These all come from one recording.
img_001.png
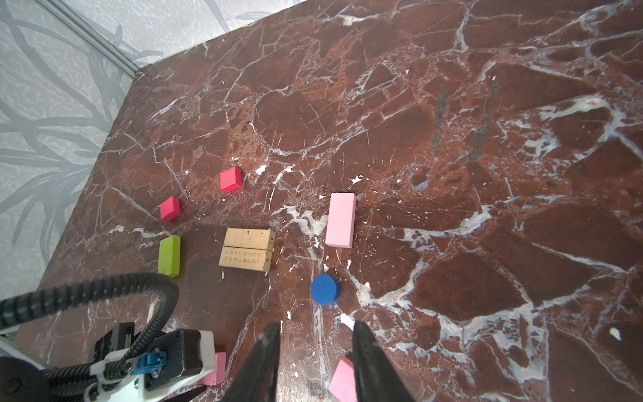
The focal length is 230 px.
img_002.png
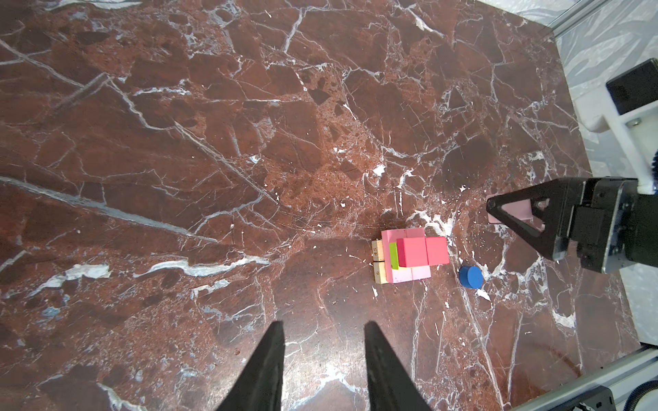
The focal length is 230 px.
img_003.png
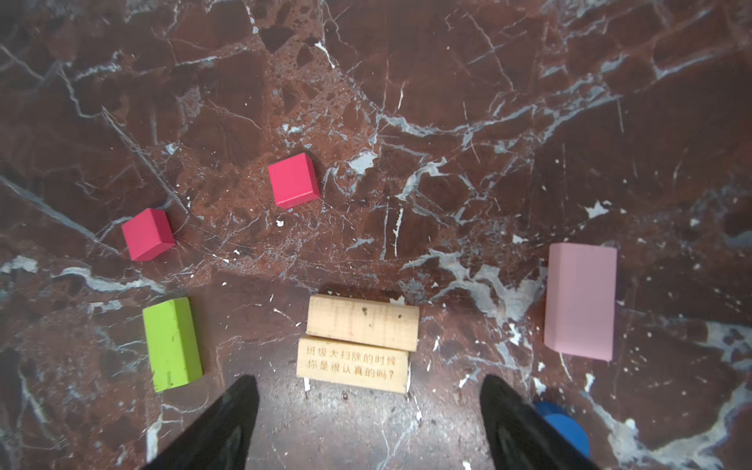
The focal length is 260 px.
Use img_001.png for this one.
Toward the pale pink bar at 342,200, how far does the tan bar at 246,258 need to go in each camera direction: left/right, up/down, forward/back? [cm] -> 12.4cm to the right, 7.2cm up, 2.5cm back
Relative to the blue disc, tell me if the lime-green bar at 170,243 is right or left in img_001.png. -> left
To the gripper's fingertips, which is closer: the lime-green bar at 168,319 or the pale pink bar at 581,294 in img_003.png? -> the pale pink bar
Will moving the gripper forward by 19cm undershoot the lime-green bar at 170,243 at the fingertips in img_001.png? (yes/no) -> yes
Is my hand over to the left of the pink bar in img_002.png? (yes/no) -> yes
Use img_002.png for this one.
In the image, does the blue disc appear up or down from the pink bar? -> down
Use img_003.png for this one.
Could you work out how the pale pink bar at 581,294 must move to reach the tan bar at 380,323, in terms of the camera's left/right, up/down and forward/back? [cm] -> 11.6cm to the left, 2.2cm down, 1.9cm forward
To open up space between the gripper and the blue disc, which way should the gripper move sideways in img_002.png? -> left
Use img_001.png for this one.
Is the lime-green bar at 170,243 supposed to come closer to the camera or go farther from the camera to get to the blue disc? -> closer
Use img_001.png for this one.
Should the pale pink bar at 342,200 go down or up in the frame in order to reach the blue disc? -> down
